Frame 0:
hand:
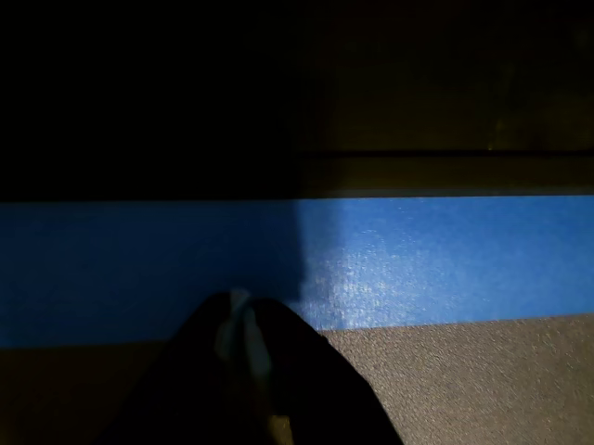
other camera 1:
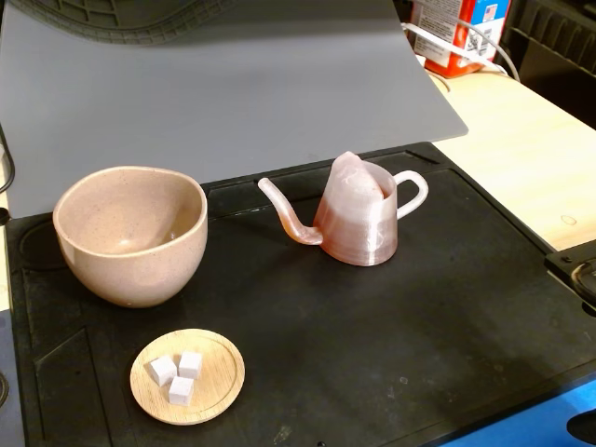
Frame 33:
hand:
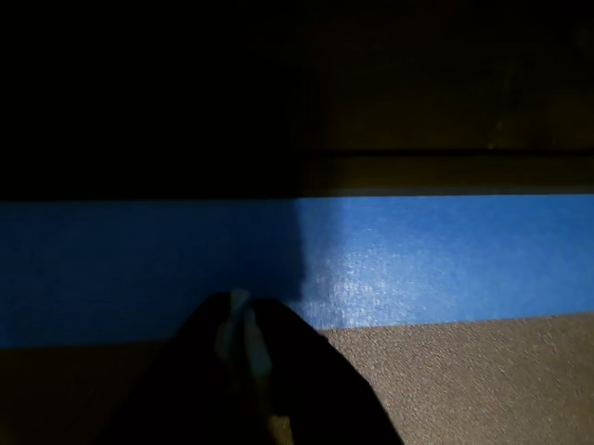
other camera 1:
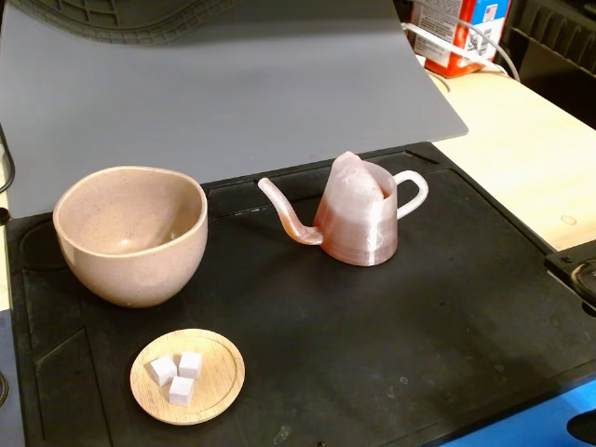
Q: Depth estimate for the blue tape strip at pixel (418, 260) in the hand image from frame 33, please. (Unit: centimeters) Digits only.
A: 12.3
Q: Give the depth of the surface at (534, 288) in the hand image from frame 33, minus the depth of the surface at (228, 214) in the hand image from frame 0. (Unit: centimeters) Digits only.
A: 2.1
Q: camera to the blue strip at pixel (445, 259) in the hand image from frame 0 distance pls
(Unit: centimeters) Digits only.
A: 11.6
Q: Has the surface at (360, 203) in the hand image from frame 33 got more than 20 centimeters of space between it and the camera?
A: no
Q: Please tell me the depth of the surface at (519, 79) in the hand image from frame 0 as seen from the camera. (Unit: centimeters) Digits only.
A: 10.9
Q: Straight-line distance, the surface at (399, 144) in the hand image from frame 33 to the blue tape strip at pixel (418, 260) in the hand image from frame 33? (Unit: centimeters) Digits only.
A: 4.4
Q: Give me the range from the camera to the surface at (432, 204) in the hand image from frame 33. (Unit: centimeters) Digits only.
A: 12.0
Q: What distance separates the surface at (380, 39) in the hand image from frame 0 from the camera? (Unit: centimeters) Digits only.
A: 10.3
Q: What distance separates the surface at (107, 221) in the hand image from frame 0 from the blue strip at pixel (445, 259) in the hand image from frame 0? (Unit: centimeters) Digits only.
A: 11.8
